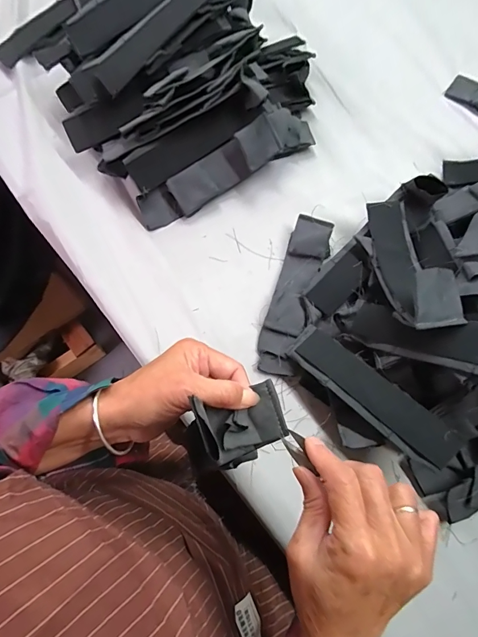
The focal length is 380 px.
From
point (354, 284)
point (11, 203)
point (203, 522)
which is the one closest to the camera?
point (203, 522)

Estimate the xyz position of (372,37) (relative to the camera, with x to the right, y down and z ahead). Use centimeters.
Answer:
(19.5, -39.5, 60.8)

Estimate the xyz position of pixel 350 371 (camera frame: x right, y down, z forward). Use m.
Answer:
(0.119, 0.059, 0.390)

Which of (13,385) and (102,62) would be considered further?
(102,62)

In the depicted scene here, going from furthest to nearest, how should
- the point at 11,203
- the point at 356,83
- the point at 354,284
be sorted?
the point at 11,203
the point at 356,83
the point at 354,284

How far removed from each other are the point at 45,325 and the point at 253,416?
0.929 meters

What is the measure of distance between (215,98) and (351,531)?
472 mm

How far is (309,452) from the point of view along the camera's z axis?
0.792ft

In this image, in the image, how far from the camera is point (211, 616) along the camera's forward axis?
0.288m

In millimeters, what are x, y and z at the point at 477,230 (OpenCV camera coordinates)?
(235, -83, 380)

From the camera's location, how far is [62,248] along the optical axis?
50.7 centimetres

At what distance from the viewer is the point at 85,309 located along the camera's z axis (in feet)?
3.770

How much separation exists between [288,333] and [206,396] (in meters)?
0.204

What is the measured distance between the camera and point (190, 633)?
20.3cm

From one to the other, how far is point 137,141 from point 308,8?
0.349 metres

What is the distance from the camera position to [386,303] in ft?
1.331

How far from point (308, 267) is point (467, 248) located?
16.7 centimetres

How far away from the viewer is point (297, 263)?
0.477 m

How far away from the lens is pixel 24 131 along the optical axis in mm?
577

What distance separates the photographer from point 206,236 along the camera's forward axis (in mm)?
506

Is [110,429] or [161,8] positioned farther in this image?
[161,8]

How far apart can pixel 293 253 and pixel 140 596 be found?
38.3 cm

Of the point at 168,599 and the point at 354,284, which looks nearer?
the point at 168,599
